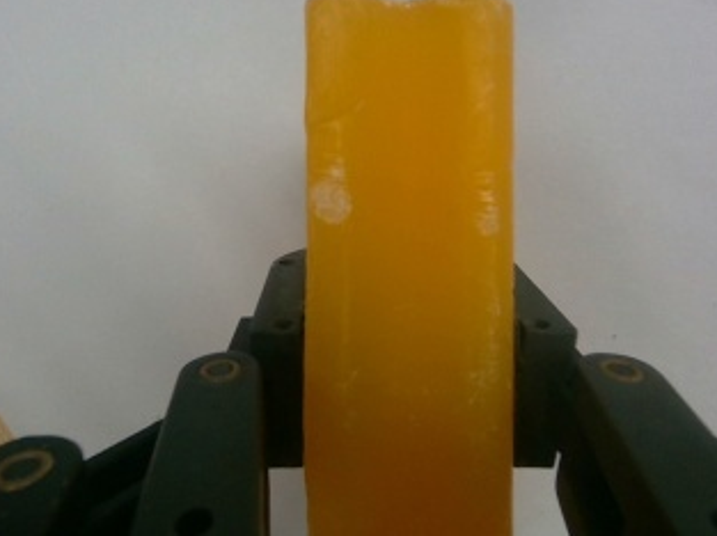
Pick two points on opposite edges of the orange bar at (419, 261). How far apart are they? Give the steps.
Real span ~ 3.0 cm
Opposite edges: (308, 261), (511, 261)
Apparent span = 511 - 308 = 203 px
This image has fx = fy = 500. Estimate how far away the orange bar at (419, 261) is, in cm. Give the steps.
Depth = focal length * real span / apparent span = 500 * 3.0 / 203 = 7.4 cm
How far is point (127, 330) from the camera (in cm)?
15.3
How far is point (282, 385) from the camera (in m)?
0.079
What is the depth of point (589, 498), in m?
0.065
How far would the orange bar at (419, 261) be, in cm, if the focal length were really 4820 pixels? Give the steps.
Depth = focal length * real span / apparent span = 4820 * 3.0 / 203 = 71.2 cm
